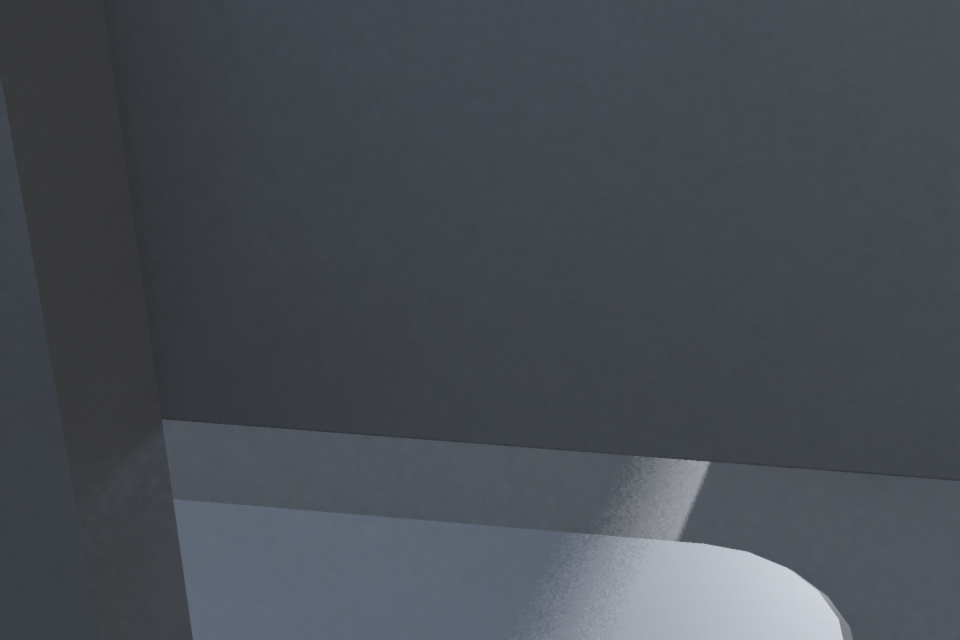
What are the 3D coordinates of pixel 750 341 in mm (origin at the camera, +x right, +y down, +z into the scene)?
(28, 2, 197)

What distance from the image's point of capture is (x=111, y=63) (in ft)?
0.626

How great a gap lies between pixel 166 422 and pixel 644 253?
19.8 centimetres

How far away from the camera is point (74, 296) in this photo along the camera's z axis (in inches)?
7.29

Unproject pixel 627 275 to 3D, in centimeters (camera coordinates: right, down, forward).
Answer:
(1.5, -0.5, 19.5)

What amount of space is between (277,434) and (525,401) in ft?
0.558

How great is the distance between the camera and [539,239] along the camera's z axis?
0.195 meters

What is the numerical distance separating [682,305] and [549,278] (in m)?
0.014

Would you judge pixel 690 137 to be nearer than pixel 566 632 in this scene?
Yes

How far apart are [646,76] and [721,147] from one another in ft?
0.034

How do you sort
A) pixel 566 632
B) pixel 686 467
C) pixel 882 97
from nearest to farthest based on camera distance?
pixel 882 97 → pixel 566 632 → pixel 686 467

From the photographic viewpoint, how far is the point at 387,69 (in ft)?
0.616

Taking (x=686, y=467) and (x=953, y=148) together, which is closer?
(x=953, y=148)

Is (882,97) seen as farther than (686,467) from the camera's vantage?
No

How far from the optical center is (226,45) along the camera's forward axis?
0.189 m

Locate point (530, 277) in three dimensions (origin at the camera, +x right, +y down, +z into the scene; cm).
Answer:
(0.5, -0.4, 19.8)

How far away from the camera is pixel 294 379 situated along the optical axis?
21.0 centimetres

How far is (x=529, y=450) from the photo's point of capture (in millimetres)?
363

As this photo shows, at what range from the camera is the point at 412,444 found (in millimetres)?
366

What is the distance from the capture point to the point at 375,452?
36.4 centimetres

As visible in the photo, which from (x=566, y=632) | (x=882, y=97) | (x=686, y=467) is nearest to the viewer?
(x=882, y=97)

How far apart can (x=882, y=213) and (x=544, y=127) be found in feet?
0.112

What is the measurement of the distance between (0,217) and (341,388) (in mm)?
49
